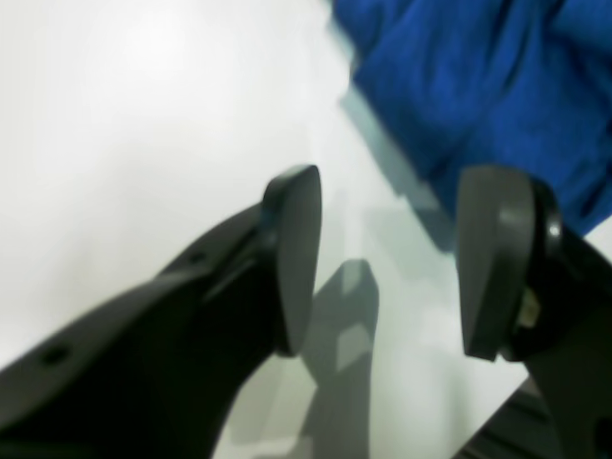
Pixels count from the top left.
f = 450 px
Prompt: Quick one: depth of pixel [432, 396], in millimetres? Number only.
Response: 170

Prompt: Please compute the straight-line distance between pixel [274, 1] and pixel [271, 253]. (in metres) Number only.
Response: 0.107

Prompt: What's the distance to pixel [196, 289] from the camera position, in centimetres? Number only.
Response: 7.6

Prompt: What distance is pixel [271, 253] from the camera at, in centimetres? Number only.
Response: 8.6

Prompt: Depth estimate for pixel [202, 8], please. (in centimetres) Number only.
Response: 15.0

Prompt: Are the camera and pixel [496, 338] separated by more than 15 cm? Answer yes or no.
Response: No.

